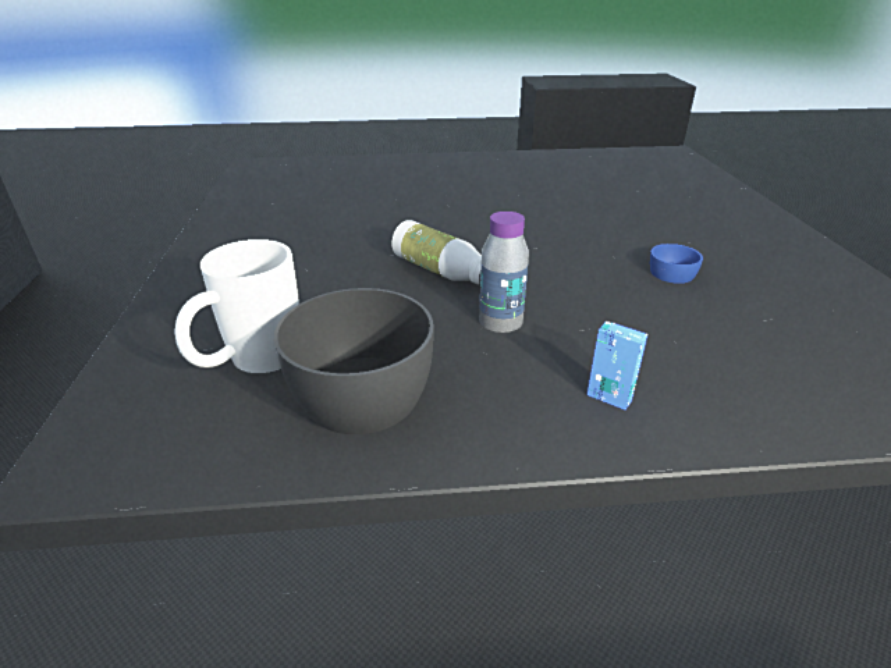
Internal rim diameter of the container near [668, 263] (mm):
49
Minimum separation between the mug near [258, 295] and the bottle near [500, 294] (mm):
166
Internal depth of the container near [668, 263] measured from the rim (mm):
20
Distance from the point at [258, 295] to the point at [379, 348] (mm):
112
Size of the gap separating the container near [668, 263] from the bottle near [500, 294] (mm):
174
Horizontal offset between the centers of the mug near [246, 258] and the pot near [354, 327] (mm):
111
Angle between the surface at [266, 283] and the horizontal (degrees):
90
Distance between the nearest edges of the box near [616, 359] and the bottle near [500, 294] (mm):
102
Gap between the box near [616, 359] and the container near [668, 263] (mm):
213
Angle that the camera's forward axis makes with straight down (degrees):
56
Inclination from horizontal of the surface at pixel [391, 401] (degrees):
80
